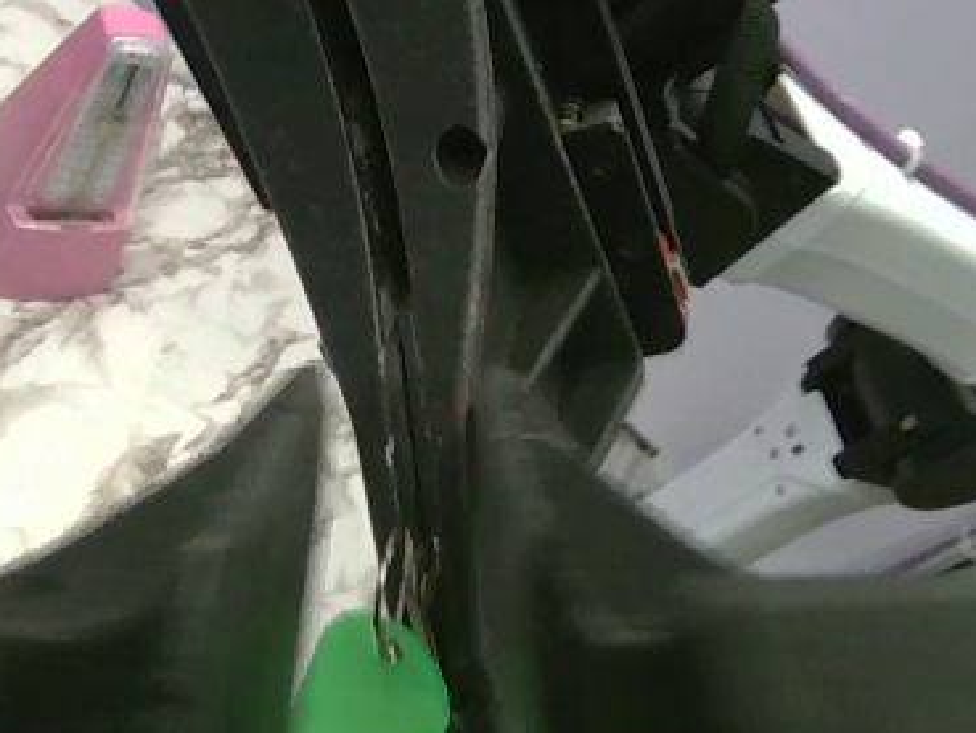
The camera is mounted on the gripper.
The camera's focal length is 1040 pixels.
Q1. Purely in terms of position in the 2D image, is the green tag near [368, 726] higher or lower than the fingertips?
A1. Lower

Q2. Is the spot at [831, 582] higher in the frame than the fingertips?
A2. No

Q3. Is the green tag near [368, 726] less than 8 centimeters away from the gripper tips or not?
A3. Yes

